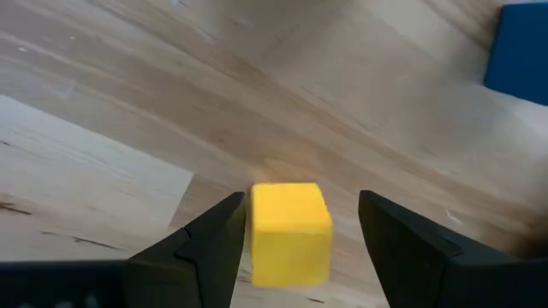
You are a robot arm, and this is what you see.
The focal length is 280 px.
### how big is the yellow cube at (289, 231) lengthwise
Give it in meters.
0.042 m.

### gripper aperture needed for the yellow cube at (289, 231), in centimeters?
2.8 cm.

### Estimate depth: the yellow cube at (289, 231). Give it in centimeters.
9.6 cm.

